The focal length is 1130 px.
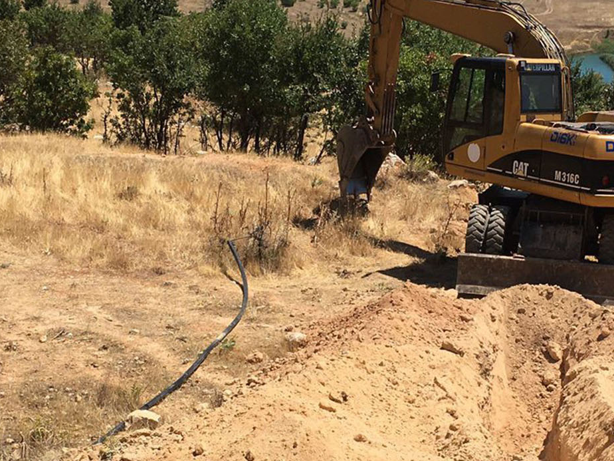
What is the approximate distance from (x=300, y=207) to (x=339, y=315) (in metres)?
5.68

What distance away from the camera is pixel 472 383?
12226 mm

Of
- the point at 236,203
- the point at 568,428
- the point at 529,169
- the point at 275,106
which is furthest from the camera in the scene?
the point at 275,106

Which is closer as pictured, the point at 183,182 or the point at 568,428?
the point at 568,428

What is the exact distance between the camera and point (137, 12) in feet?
171

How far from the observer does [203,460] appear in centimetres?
985

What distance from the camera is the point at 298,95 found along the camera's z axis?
2857 cm

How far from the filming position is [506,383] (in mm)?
13123

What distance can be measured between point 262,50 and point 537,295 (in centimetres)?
1503

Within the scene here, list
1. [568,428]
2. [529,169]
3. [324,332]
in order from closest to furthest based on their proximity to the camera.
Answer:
[568,428] → [324,332] → [529,169]

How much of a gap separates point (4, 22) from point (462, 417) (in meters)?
26.5

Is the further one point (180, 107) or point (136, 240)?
point (180, 107)

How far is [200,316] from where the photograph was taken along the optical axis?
48.5ft

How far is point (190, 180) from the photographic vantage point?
2096 cm

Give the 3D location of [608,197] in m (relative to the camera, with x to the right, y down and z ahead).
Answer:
(4.12, -0.46, 15.22)

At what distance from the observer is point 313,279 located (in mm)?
16941

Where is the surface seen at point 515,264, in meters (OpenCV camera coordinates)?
(2.98, 0.49, 16.06)

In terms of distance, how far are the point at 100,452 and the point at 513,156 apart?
851 centimetres

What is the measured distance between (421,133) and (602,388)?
60.0 ft

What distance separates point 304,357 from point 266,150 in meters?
18.6

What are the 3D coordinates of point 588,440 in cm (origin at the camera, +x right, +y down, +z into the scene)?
(263, 196, 1042)

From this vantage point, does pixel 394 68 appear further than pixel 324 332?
Yes

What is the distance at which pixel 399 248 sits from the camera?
19.0 meters
